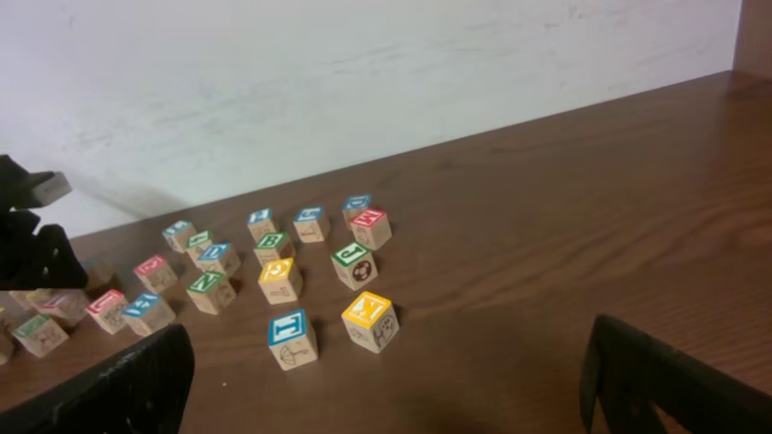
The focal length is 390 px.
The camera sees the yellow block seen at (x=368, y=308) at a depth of 30.1 cm.
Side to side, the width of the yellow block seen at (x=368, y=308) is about 2.8 cm.
